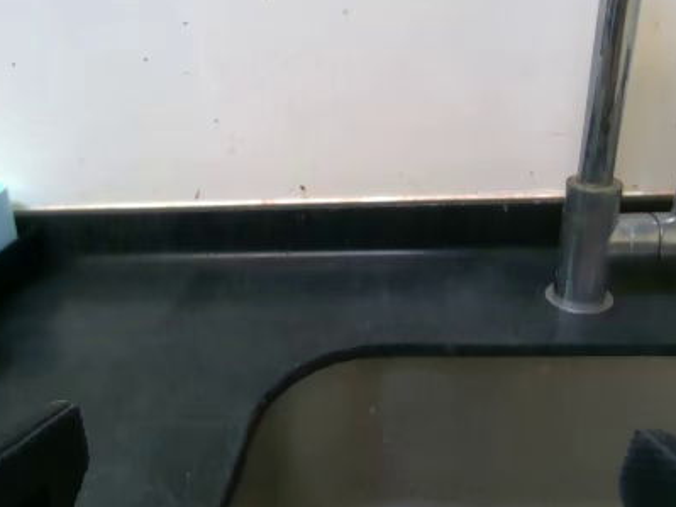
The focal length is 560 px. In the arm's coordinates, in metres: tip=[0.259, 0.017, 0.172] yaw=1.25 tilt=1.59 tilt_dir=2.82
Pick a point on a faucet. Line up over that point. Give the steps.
Faucet: pixel (602, 128)
Going straight down, the gripper lands: below the picture
Error right in the picture ≈ 0.157 m
Error up in the picture ≈ 0.300 m
Picture right, in the arm's axes = (cos(yaw), sin(yaw)) = (cos(1.25), sin(1.25)) = (0.315, 0.949)
Picture up, in the arm's axes = (-sin(yaw), cos(yaw)) = (-0.949, 0.315)
Move = error right × picture right + error up × picture up = 0.157 × (0.315, 0.949) + 0.300 × (-0.949, 0.315) = (-0.235, 0.243) m
Goal = tip + move = (0.259, 0.017) + (-0.235, 0.243) = (0.024, 0.260) m
Distance to move = √((-0.235)² + 0.243²) = 0.338 m
Lined up already (within 0.02 m)? 0.338 ≥ 0.02, so no
